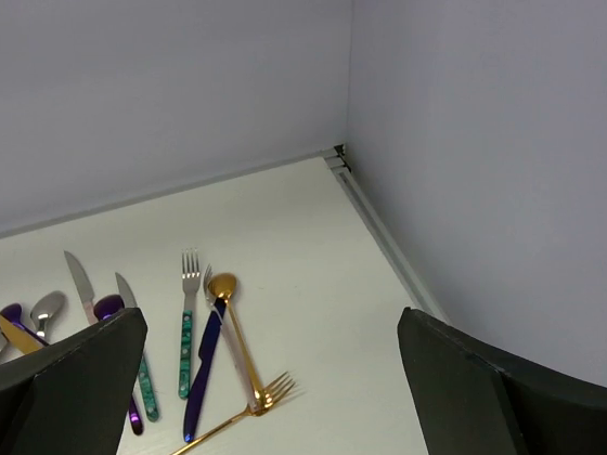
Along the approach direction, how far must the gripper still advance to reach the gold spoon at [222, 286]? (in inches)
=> Around 10.4 inches forward.
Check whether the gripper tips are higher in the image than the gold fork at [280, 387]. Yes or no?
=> Yes.
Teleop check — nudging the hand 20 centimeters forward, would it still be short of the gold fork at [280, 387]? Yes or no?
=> No
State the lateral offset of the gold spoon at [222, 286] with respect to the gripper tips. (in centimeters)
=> 6.3 centimeters to the left.
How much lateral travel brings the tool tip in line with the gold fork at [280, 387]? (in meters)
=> Looks like 0.012 meters to the right.
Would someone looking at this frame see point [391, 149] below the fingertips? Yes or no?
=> No.
